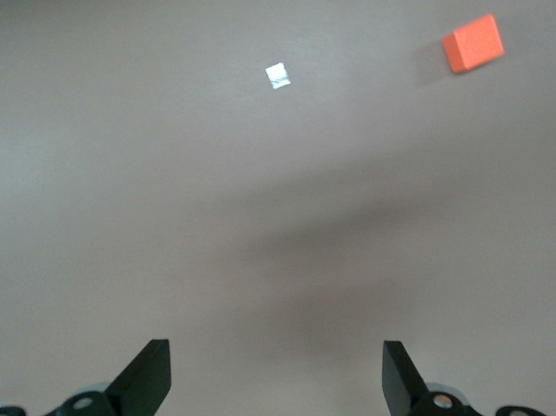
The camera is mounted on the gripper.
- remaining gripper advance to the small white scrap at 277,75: 0.370 m
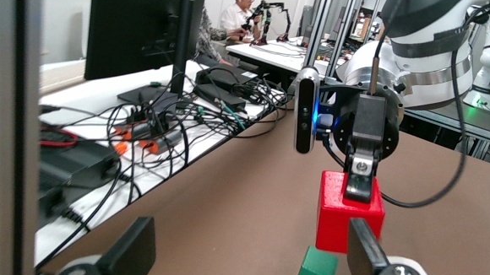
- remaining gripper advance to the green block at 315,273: 0.285 m
